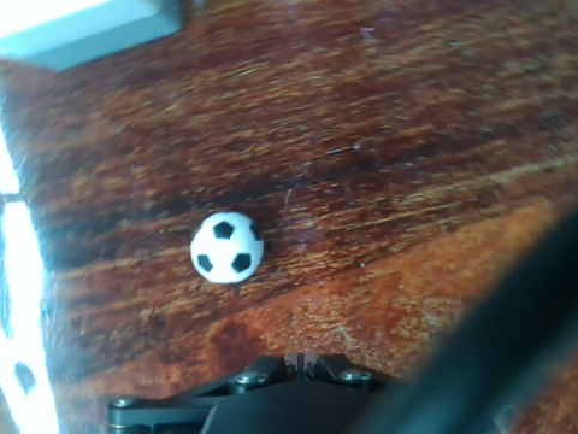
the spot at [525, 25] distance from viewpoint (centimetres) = 27.2
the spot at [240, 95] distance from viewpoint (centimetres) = 28.3
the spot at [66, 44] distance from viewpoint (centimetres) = 24.5
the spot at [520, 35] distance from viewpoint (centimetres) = 27.3
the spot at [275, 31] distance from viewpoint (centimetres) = 27.8
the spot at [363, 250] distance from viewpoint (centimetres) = 29.0
